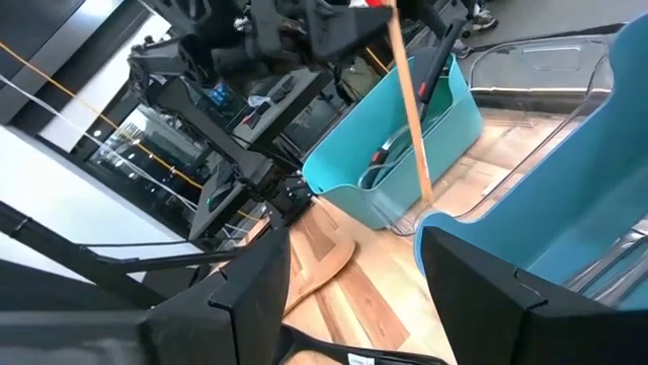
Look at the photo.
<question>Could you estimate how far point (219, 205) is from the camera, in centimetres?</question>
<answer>About 112.6 cm.</answer>
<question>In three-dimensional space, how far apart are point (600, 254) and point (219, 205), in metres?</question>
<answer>About 1.051 m.</answer>
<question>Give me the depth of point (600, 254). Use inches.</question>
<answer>About 10.5 in.</answer>
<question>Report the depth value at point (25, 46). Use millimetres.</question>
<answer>About 2714 mm.</answer>
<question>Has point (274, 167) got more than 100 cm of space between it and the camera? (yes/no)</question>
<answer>No.</answer>
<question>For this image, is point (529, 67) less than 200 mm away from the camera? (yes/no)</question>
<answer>No.</answer>
